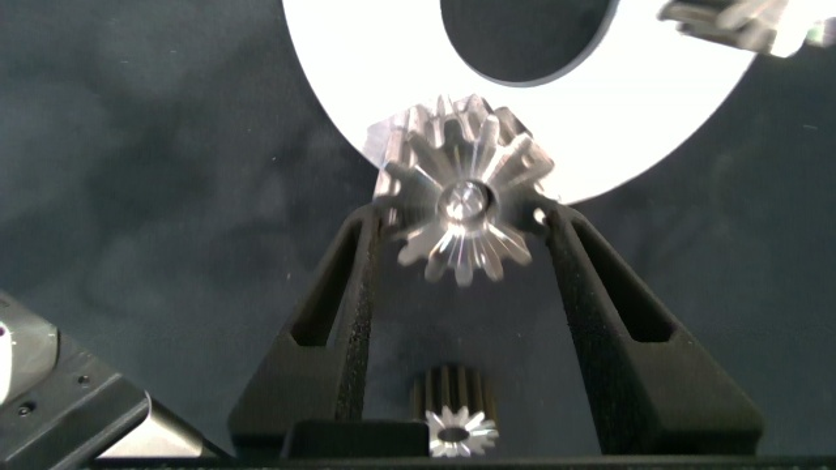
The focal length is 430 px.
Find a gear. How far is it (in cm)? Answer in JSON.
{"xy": [465, 167], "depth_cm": 11.4}
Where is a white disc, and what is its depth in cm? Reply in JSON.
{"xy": [610, 116], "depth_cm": 13.5}
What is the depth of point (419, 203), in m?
0.118
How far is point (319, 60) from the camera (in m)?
0.126
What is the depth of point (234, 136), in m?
0.147
